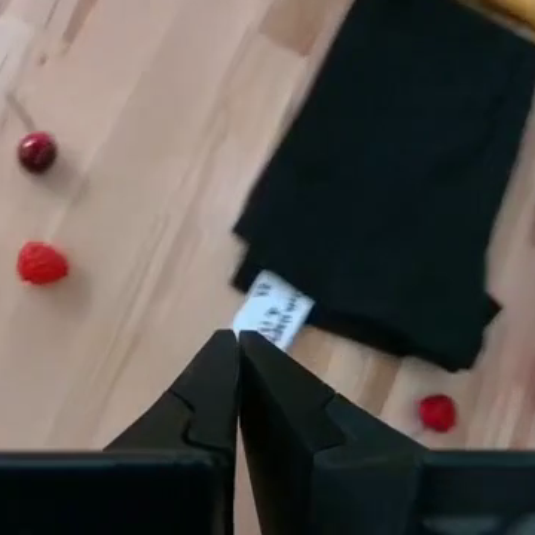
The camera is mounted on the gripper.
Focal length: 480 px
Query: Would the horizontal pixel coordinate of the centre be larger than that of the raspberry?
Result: yes
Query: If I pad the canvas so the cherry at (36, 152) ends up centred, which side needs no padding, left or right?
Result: right
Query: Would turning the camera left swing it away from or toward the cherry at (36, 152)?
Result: toward
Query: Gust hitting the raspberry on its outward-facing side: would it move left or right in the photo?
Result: right
